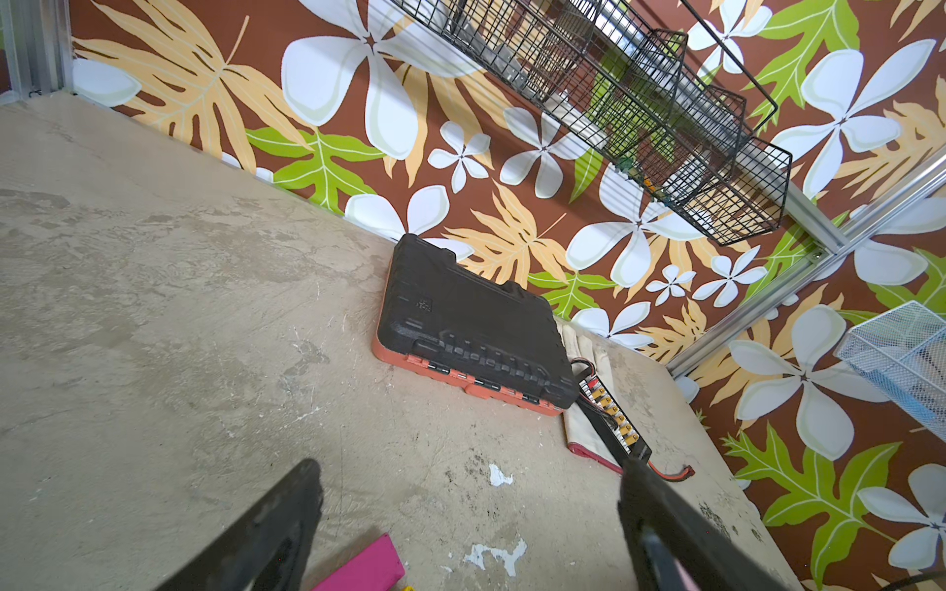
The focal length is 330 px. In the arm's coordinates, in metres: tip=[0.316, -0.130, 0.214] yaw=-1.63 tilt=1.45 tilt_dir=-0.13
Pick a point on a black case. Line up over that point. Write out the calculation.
Black case: at (481, 327)
Spot straight below the gripper: below the picture
Error right in the picture: about 0.102 m
Error up in the picture: about 0.262 m
Picture right, in the arm's axes = (cos(yaw), sin(yaw)) = (cos(-1.63), sin(-1.63)) = (-0.059, -0.998)
Picture up, in the arm's axes = (-sin(yaw), cos(yaw)) = (0.998, -0.059)
Move = error right * picture right + error up * picture up = 0.102 * (-0.059, -0.998) + 0.262 * (0.998, -0.059) = (0.255, -0.117) m
Goal = tip + move = (0.316, -0.130) + (0.255, -0.117) = (0.571, -0.247) m
Length of the move = sqrt(0.255^2 + (-0.117)^2) = 0.281 m
Lined up before the move (within 0.02 m)? 0.281 >= 0.02, so no
